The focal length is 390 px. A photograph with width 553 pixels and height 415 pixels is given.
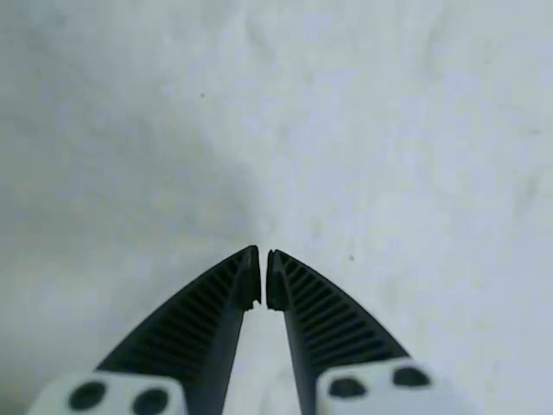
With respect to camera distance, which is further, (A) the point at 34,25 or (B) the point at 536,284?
(B) the point at 536,284

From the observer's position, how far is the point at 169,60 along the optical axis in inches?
4.74

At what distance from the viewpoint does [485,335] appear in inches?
6.07

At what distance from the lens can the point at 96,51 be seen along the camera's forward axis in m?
0.12

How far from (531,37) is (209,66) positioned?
10.6 centimetres

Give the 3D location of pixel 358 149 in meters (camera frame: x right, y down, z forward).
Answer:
(0.024, -0.020, 0.132)

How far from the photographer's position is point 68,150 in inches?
4.87

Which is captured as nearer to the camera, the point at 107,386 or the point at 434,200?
the point at 107,386

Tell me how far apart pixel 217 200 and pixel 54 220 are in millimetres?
53

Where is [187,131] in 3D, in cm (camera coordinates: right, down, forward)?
(-3.2, -2.5, 12.6)

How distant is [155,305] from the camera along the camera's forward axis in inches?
5.48

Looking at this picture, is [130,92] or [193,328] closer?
[193,328]

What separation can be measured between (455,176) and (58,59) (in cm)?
13.4

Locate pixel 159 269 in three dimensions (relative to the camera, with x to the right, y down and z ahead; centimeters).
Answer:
(-4.4, 2.1, 13.6)

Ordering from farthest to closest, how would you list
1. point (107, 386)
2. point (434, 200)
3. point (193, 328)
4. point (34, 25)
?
1. point (434, 200)
2. point (34, 25)
3. point (193, 328)
4. point (107, 386)

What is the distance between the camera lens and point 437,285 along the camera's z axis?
0.15 m

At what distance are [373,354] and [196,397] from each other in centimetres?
3.8

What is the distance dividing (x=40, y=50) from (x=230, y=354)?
0.345ft

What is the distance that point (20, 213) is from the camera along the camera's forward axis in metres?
0.13

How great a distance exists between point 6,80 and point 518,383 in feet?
0.71

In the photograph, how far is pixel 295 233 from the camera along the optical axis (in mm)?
137

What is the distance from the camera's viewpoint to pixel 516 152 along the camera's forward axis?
0.14 metres

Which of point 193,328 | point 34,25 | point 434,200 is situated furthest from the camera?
point 434,200
